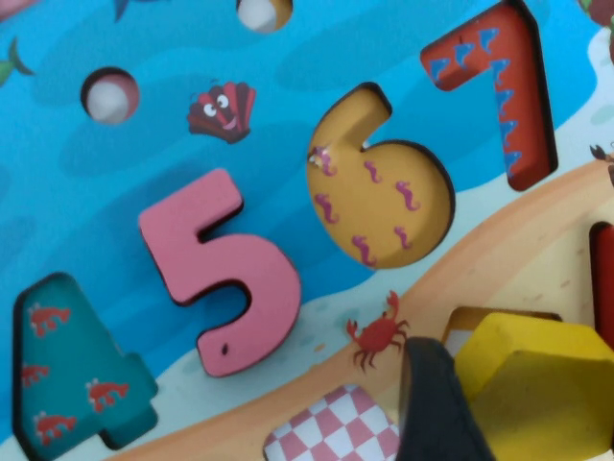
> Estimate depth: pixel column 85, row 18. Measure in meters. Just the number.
0.13
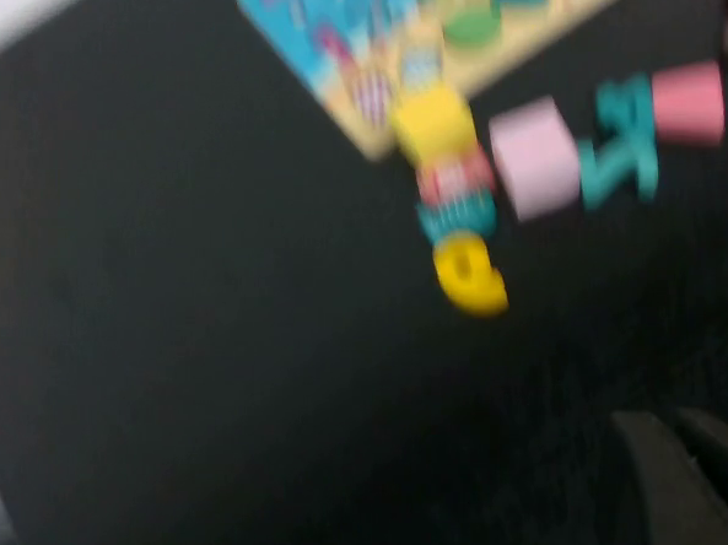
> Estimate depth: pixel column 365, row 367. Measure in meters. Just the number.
0.36
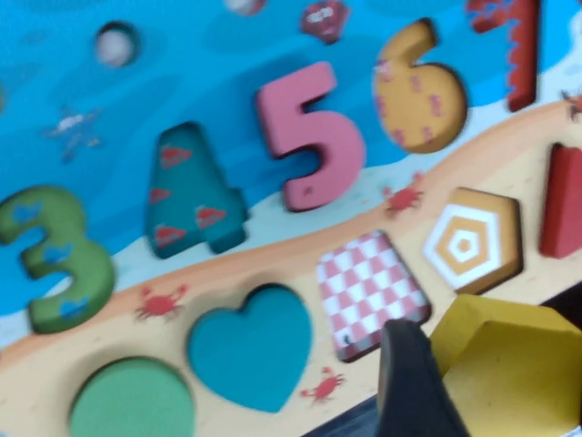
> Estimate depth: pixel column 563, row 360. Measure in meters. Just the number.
0.11
